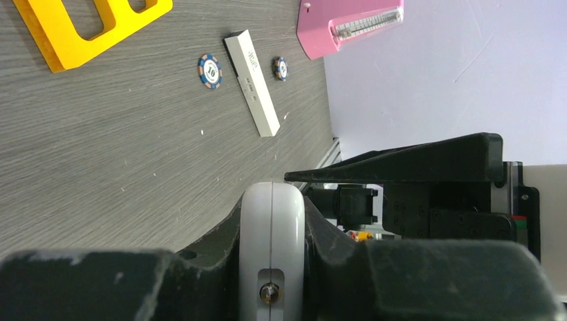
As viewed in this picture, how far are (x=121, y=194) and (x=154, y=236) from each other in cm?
5.5

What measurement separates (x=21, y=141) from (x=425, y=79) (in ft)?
2.509

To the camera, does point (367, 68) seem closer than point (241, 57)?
No

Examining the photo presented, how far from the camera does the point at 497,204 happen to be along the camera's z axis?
14.0 cm

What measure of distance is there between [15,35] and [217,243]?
0.203m

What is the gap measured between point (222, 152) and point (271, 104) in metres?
0.113

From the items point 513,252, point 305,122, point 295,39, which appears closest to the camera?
point 513,252

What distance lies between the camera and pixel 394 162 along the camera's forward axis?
161mm

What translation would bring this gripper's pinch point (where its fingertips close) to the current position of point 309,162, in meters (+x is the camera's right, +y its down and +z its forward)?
(0.063, -0.015, 0.502)

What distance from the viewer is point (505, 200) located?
0.137m

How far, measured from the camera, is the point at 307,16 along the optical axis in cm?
58.6

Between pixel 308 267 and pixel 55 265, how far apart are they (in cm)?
6.4

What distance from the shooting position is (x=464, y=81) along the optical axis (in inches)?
26.86

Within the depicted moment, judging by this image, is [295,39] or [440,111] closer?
[295,39]

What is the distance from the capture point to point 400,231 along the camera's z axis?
0.646ft

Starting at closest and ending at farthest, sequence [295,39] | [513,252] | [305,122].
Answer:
[513,252] → [295,39] → [305,122]

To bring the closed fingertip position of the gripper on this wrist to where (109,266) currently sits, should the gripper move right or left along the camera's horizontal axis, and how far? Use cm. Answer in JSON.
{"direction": "left", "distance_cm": 1.6}

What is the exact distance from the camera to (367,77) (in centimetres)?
75.8

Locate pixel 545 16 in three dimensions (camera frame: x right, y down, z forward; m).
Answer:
(0.536, -0.297, 0.588)

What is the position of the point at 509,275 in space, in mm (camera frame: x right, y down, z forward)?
(26, 13, 33)

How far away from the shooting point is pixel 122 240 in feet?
0.792

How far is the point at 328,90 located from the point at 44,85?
2.278 ft

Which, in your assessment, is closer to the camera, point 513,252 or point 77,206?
point 513,252

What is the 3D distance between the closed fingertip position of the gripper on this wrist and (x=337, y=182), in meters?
0.047

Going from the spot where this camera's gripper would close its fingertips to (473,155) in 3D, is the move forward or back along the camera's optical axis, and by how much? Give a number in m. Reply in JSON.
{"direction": "back", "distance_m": 0.018}

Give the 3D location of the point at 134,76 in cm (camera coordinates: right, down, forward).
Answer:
(-13.1, -7.4, 25.3)

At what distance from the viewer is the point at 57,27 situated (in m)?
0.185
